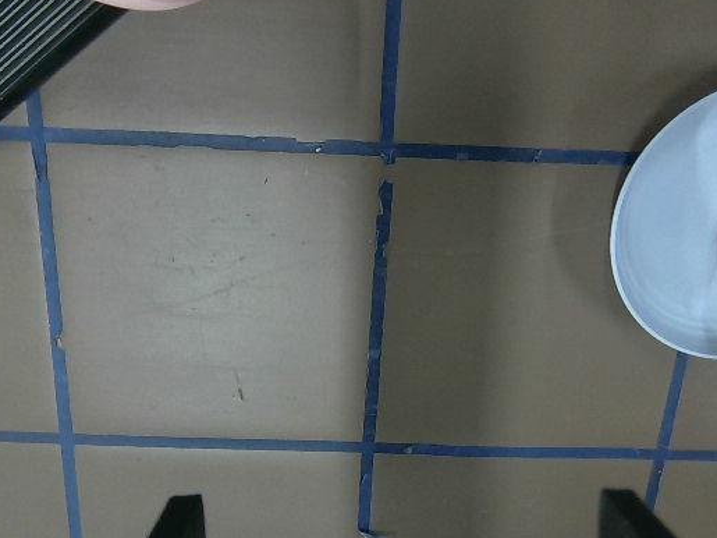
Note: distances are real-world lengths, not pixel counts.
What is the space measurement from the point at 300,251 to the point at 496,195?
0.482 ft

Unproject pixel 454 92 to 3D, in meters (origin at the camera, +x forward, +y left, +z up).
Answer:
(0.440, -0.065, 0.119)

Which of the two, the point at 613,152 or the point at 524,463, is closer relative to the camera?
the point at 613,152

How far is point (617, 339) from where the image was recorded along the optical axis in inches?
19.98

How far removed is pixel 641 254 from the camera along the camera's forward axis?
47.6 centimetres

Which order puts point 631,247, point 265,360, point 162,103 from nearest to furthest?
point 162,103
point 631,247
point 265,360

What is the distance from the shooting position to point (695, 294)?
49.2 cm

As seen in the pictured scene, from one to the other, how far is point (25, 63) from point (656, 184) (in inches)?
17.02

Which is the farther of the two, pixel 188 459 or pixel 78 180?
pixel 188 459

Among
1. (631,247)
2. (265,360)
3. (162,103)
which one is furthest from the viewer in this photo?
(265,360)

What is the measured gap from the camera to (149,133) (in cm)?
44.3

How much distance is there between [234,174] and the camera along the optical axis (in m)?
0.46

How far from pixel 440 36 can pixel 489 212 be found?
0.13 metres

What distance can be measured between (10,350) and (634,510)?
48.7 centimetres

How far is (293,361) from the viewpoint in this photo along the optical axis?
50.6 centimetres

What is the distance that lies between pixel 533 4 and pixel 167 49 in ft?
0.79

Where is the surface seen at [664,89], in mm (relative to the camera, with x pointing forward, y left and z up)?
(443, -208, 121)

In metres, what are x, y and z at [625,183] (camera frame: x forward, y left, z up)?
(0.440, -0.180, 0.058)

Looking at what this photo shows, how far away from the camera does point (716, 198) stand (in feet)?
1.53

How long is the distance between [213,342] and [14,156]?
19.0cm

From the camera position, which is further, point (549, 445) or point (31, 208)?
point (549, 445)

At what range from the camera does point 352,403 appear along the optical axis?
52.0 centimetres

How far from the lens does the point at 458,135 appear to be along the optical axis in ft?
1.48
